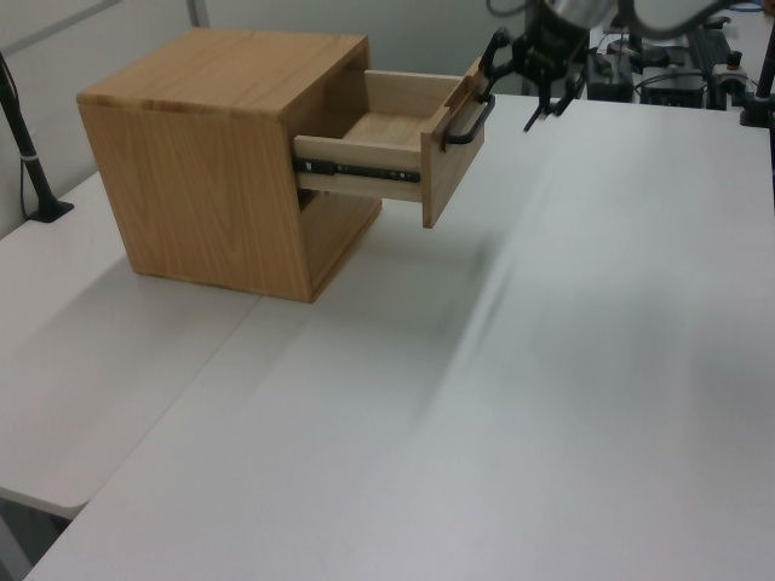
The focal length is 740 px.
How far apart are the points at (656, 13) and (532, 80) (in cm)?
24.1
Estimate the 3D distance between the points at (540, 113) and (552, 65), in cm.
7.2
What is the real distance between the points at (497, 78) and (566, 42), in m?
0.116
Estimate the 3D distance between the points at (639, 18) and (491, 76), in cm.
26.3
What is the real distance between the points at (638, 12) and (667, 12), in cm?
3.1
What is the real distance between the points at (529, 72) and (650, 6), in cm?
23.6
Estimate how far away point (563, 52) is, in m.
0.975
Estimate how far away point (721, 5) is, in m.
0.797
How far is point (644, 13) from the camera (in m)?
0.817
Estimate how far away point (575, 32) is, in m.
0.956
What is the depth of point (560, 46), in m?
0.968
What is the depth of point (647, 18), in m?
0.819
